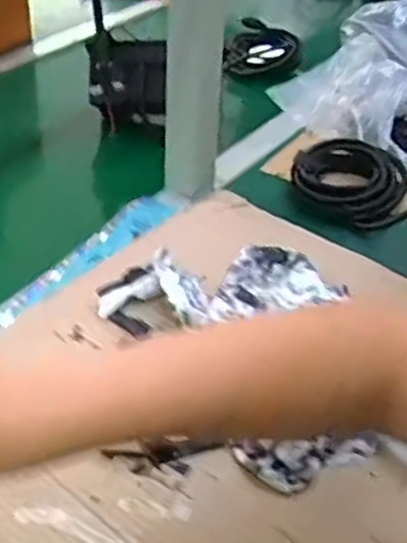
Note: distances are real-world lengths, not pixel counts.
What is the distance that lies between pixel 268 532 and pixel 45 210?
737 millimetres

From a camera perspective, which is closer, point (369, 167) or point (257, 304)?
point (257, 304)

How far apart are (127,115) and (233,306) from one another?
42.7 centimetres

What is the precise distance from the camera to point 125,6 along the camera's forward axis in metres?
1.379

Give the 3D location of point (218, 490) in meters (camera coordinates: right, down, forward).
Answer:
(0.009, 0.147, 0.507)

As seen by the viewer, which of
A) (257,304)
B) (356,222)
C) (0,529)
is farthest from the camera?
(356,222)

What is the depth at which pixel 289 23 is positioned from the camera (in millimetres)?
1583

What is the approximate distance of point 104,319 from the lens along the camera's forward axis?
2.065 feet

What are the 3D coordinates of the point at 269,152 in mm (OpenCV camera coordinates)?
(85, -155, 952)

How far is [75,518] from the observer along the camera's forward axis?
1.586 feet

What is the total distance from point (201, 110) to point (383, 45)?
1.153 feet

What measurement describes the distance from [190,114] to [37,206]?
1.511 ft

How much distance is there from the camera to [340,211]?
75.2 centimetres

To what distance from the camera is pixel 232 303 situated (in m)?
0.597

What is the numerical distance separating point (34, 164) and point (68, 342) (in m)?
0.557

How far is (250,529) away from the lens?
1.596 feet

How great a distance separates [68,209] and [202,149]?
0.414 m

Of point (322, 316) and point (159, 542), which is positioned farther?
point (159, 542)

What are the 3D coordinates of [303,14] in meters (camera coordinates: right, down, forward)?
(0.210, -0.544, 1.534)

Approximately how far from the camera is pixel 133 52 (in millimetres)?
878

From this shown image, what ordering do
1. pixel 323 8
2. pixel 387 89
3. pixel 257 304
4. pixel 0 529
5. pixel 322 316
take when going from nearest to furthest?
pixel 322 316 < pixel 0 529 < pixel 257 304 < pixel 387 89 < pixel 323 8

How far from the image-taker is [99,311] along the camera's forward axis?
0.636 meters

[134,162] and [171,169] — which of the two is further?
[134,162]
